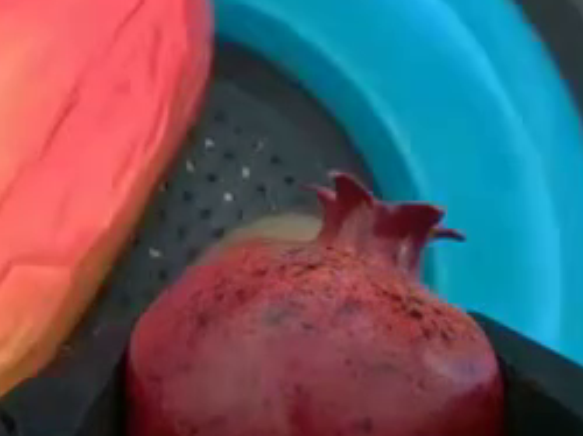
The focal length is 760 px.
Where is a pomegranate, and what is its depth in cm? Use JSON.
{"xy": [313, 385], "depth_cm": 7.5}
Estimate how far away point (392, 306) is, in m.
0.082
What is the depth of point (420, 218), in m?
0.095
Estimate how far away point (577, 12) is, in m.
0.150
